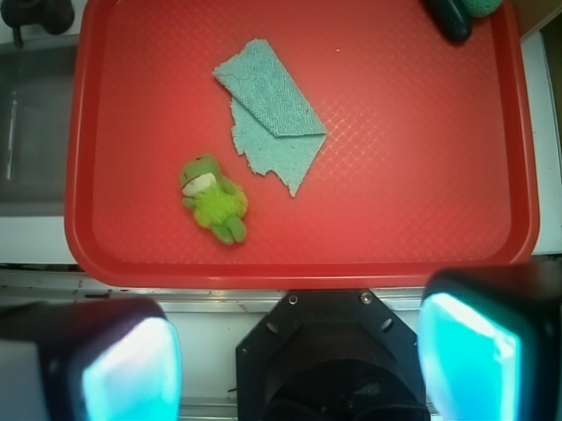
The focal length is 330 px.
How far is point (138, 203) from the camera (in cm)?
28.2
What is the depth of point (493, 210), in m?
0.281
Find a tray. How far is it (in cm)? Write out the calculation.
Position in the image: (427, 143)
Edges: (71, 124), (530, 124)
Span in pixels = 530 − 71 = 459 px
Actual span ≈ 40.5 cm
Distance = focal length × actual span ÷ span in pixels = 330 × 40.5 ÷ 459 = 29.1 cm
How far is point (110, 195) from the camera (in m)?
0.282
